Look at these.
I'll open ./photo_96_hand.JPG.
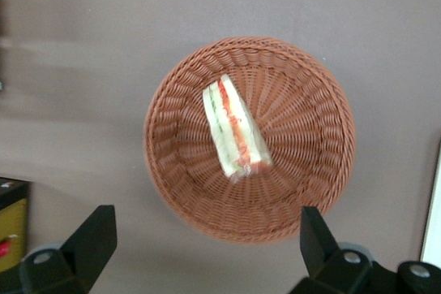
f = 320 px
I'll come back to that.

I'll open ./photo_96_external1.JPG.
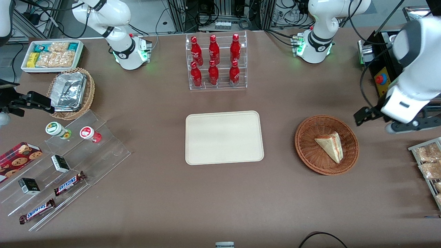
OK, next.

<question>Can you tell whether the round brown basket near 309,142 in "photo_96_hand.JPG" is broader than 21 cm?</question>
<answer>yes</answer>
